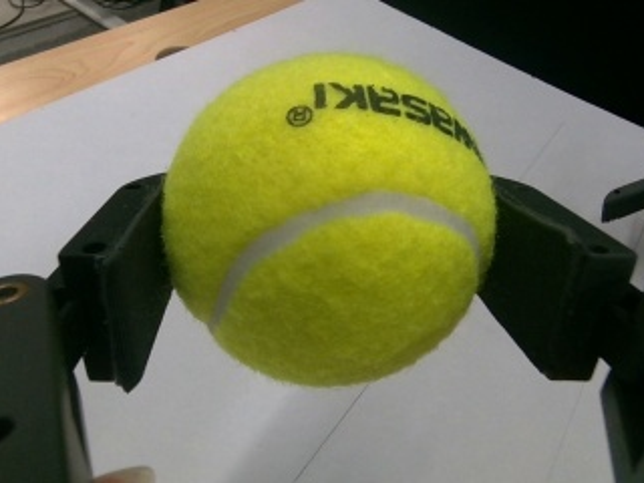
which is deeper pixel 510,461 or pixel 522,325 Pixel 510,461
What's the z-distance of pixel 638,451 from the camera? Answer in millimetres. ~70 millimetres
From the camera, how far is pixel 409,302? Answer in millimetres. ~77 millimetres
